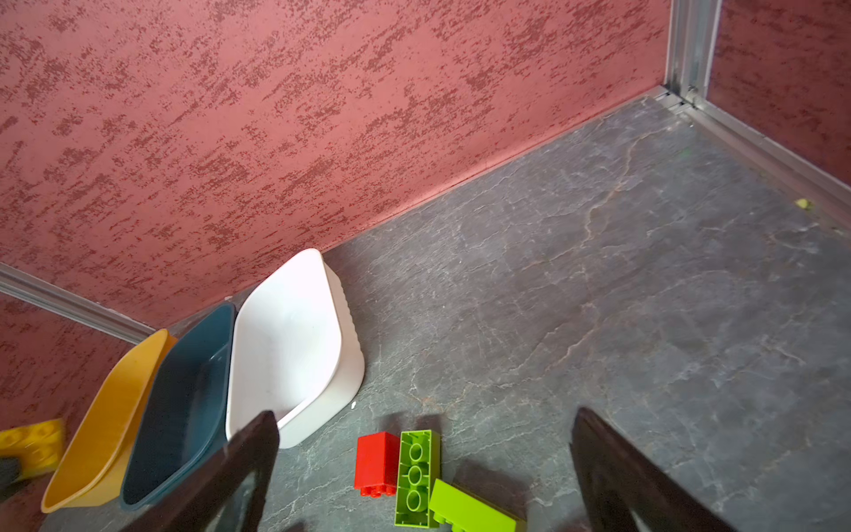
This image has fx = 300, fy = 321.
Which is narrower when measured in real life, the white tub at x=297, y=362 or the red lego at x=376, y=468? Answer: The red lego
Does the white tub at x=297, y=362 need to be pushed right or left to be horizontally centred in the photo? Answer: Right
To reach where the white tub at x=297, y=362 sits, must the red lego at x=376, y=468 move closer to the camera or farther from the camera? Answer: Farther
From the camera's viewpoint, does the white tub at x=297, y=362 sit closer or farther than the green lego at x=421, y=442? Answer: Farther
